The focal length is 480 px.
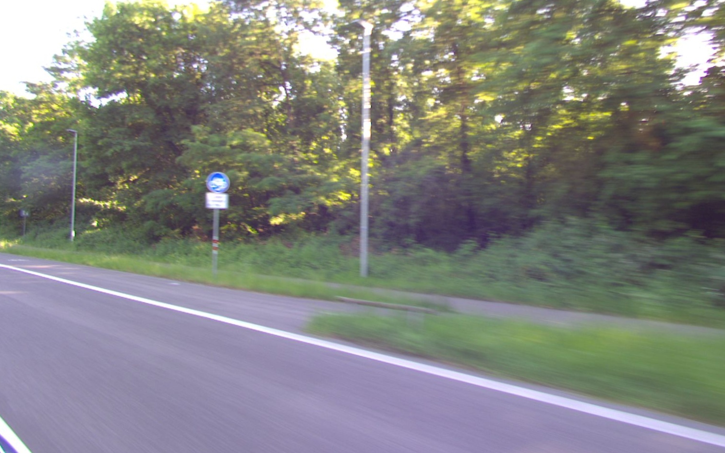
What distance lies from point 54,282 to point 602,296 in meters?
14.6

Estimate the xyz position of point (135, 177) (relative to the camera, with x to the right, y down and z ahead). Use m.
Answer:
(-16.57, -3.52, 35.60)

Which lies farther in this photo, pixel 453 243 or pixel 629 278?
pixel 453 243

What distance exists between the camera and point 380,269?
51.6ft

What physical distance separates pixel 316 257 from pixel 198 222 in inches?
597

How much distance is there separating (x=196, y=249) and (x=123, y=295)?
43.7 feet

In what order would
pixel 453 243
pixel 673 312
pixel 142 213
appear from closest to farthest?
pixel 673 312
pixel 453 243
pixel 142 213

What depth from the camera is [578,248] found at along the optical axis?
40.2 feet

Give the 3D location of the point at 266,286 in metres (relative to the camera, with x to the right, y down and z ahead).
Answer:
(-2.48, 1.50, 12.58)

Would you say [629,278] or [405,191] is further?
[405,191]

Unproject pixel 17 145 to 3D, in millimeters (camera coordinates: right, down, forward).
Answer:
(-33670, -7768, 47993)

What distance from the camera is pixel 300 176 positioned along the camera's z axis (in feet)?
85.3

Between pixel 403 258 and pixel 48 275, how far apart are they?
1205cm

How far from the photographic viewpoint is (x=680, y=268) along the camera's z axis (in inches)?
430

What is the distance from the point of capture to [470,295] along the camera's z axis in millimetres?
12489

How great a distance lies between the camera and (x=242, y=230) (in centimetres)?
2905

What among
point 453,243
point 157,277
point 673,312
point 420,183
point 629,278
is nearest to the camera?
point 673,312

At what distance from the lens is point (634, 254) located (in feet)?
36.7

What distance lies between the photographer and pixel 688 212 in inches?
465

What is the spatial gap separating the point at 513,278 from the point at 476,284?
123 centimetres

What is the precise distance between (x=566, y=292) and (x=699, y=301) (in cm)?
261

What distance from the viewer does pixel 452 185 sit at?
17284 mm

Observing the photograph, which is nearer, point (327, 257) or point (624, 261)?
point (624, 261)
